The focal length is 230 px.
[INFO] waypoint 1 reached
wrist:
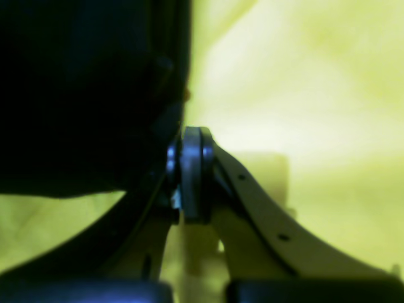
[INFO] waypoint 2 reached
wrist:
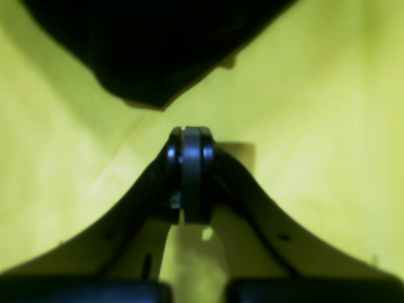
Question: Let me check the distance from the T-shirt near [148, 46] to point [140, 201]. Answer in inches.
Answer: About 3.9 inches

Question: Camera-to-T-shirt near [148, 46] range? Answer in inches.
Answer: About 5.3 inches

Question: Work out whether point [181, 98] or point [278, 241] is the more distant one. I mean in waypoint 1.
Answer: Point [181, 98]

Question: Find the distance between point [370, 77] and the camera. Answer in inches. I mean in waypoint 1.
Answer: About 4.9 inches

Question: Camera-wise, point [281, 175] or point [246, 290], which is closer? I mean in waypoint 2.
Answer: Point [246, 290]

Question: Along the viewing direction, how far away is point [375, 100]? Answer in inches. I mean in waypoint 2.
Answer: About 5.1 inches

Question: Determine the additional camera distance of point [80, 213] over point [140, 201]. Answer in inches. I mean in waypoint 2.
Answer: About 3.0 inches

